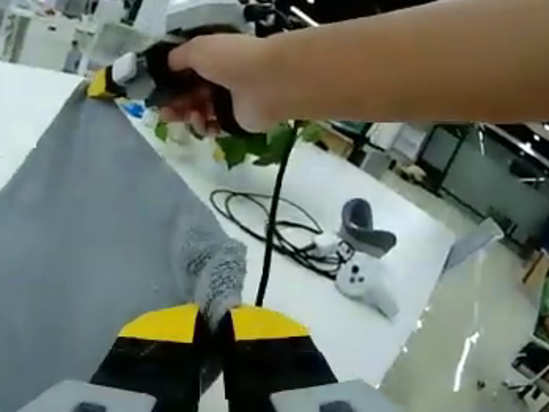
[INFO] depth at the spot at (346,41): 6.6 inches
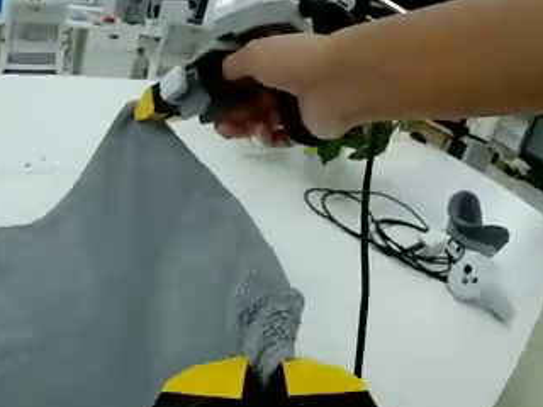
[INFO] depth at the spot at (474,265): 19.5 inches
